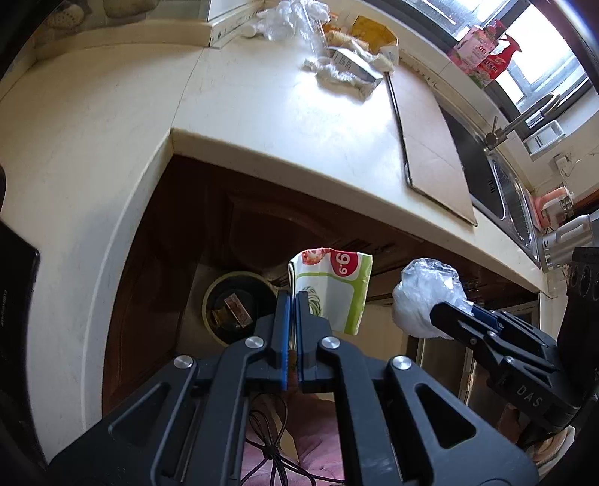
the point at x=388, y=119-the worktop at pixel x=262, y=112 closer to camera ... the worktop at pixel x=262, y=112
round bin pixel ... x=234, y=307
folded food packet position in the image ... x=333, y=288
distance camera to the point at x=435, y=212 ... 0.28 m
